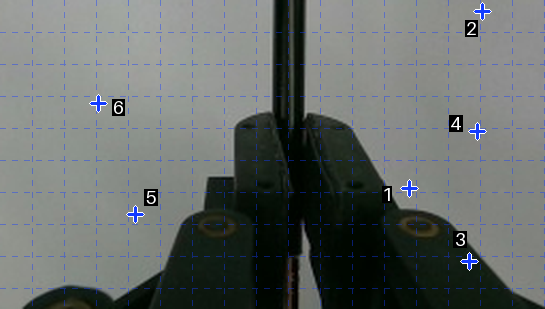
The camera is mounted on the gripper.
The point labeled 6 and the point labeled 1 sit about 12 centimeters from each other.
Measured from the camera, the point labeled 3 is 7 centimeters away.
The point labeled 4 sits 17 centimeters from the camera.
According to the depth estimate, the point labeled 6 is 17 centimeters from the camera.
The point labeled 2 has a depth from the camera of 18 centimeters.
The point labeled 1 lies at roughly 17 centimeters from the camera.
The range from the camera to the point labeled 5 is 17 centimeters.
